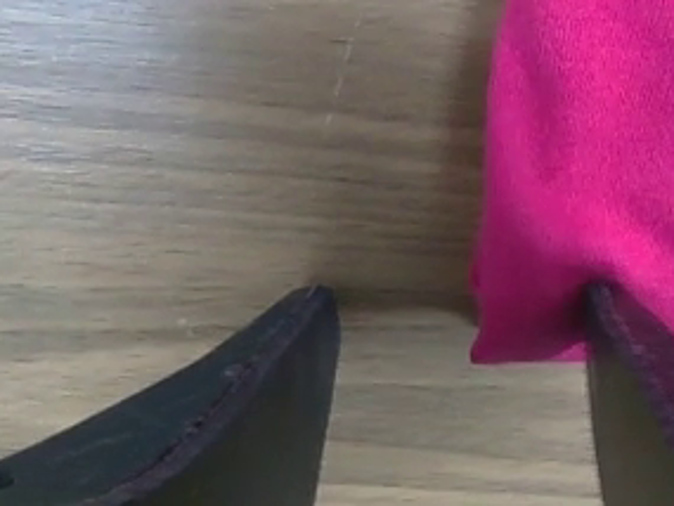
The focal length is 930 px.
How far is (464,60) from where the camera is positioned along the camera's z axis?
12.8 centimetres

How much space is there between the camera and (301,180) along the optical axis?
140 millimetres

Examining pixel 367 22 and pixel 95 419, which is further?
pixel 367 22

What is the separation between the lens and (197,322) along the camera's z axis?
0.510 ft

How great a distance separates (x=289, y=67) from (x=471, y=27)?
2.6cm

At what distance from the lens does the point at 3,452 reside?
0.172 meters

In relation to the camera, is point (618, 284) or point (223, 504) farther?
point (618, 284)

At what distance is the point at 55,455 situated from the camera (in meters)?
0.087

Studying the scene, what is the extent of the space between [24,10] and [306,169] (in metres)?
0.043

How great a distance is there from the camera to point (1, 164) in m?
0.140

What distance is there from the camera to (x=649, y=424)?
0.087 meters

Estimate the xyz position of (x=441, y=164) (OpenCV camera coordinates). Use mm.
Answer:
(16, -13, 138)

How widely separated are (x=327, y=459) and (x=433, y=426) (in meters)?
0.020

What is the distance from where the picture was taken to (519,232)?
138mm

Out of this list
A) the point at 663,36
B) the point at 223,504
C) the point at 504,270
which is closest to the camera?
the point at 223,504

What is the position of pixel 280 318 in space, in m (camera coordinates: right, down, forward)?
(-0.007, 0.009, 0.130)

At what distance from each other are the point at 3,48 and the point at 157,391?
0.056 metres

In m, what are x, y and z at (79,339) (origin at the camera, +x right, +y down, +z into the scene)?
(-0.041, 0.014, 0.158)

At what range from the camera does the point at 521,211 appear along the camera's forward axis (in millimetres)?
136

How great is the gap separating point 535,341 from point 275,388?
5.4 cm

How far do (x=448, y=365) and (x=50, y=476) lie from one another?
0.090 m

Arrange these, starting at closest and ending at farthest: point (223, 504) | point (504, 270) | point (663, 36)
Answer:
point (223, 504)
point (663, 36)
point (504, 270)
